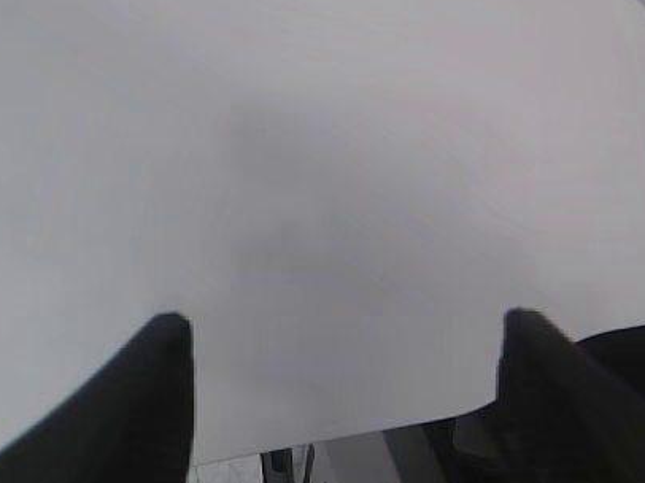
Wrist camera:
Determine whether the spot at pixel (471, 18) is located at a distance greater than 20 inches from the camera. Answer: No
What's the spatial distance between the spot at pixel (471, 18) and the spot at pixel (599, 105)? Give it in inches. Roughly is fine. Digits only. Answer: 2
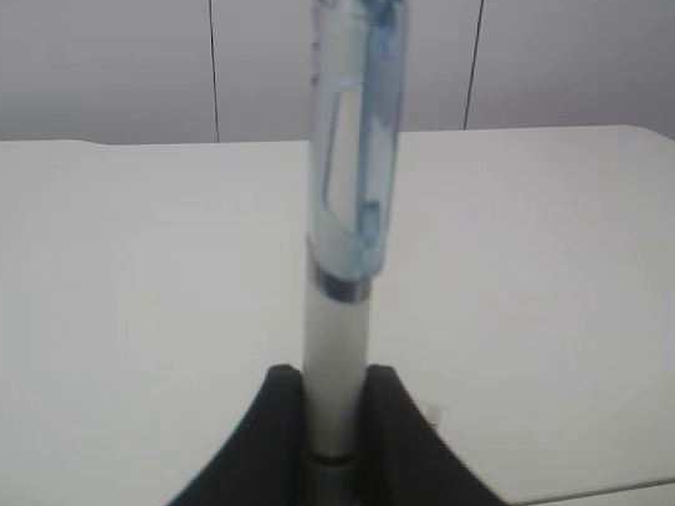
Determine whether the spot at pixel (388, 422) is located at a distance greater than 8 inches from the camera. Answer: No
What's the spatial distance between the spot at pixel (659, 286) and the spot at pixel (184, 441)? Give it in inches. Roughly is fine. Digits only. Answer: 15
